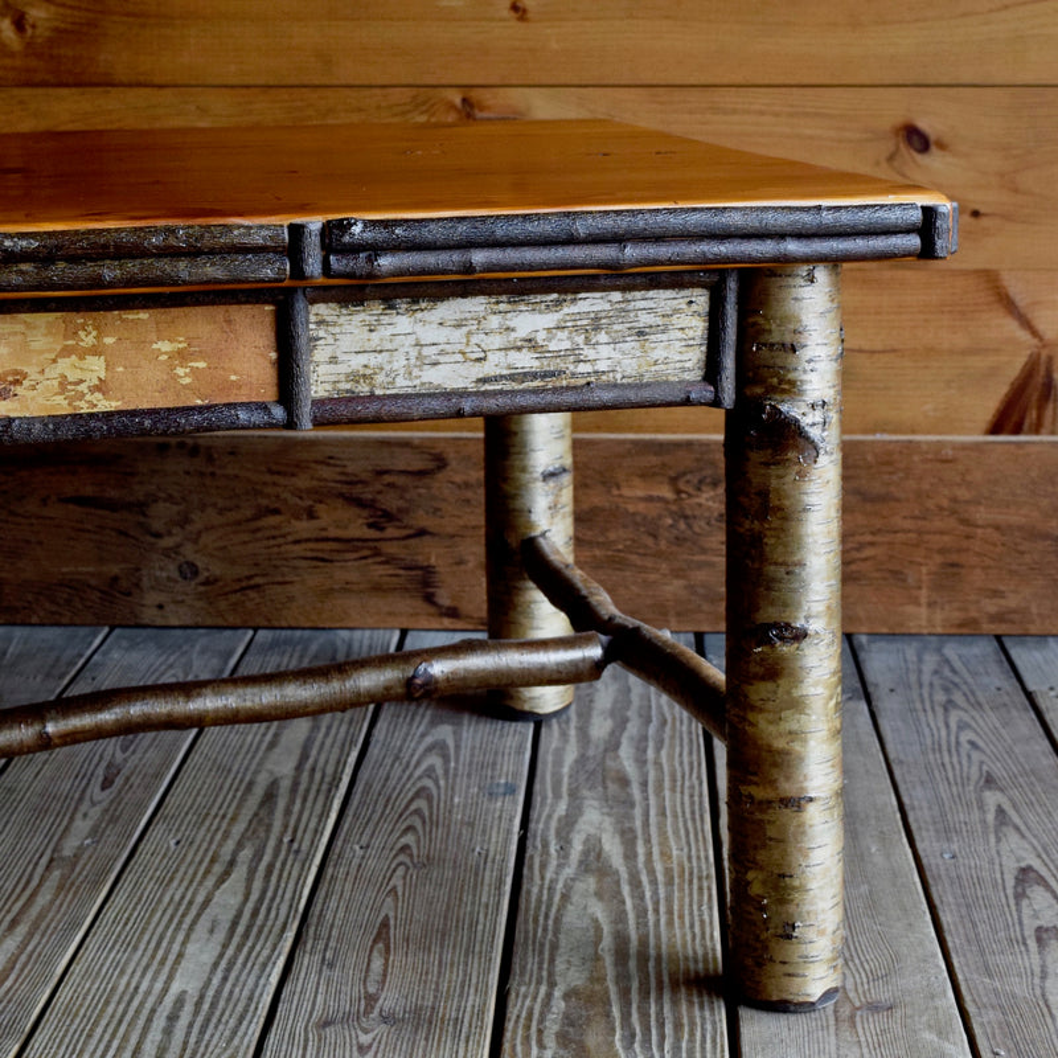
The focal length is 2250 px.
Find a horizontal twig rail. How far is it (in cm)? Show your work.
Pixel: (630, 635)
Edges: (524, 548), (725, 733)
Size in the image = √((725 - 524)² + (733 - 548)²) = 273 px
True size ≈ 18.4 cm
Distance from the camera = focal length · true size / size in the image = 2250 · 18.4 / 273 = 151.6 cm
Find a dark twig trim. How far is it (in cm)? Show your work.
Pixel: (622, 255)
Edges: (328, 267), (919, 244)
Size in the image = √((919 - 328)² + (267 - 244)²) = 591 px
True size ≈ 31.9 cm
Distance from the camera = focal length · true size / size in the image = 2250 · 31.9 / 591 = 121.4 cm
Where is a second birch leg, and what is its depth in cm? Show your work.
Pixel: (520, 517)
Edges: (525, 417), (525, 713)
Size in the image = 713 - 417 = 296 px
True size ≈ 22.8 cm
Distance from the camera = focal length · true size / size in the image = 2250 · 22.8 / 296 = 173.3 cm
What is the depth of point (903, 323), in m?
1.92
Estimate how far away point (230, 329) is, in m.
1.22
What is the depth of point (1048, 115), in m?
1.85
